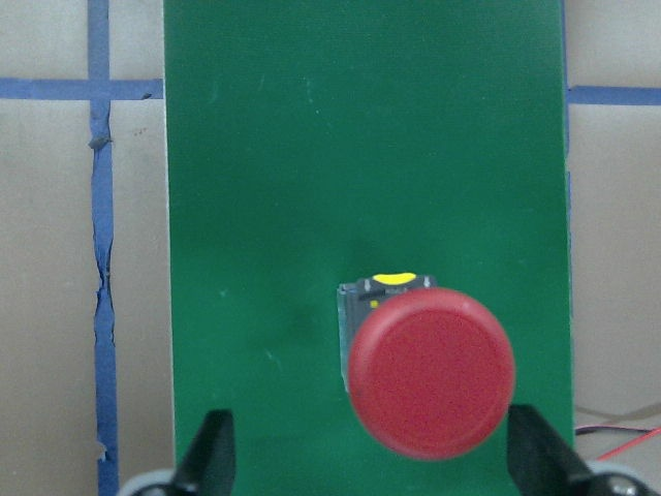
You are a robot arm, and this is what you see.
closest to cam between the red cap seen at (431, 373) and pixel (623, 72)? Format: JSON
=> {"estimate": "red cap seen at (431, 373)"}
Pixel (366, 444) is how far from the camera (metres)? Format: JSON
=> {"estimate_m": 0.178}
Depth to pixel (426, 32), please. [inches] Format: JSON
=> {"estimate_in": 7.1}
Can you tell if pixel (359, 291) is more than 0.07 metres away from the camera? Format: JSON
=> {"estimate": true}
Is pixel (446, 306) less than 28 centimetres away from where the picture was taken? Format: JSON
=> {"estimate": true}
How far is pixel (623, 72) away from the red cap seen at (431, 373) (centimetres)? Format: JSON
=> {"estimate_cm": 22.6}
